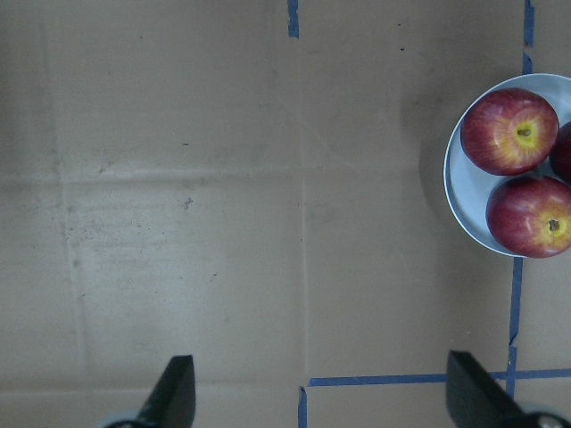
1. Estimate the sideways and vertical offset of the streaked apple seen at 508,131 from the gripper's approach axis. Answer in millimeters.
Right by 175 mm, up by 109 mm.
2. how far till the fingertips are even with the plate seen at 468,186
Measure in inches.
Around 10.5 in.
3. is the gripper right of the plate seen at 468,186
No.
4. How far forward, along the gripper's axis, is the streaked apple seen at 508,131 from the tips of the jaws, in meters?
Around 0.205 m.
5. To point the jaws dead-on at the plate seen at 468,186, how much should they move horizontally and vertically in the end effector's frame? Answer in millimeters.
Right by 169 mm, up by 59 mm.
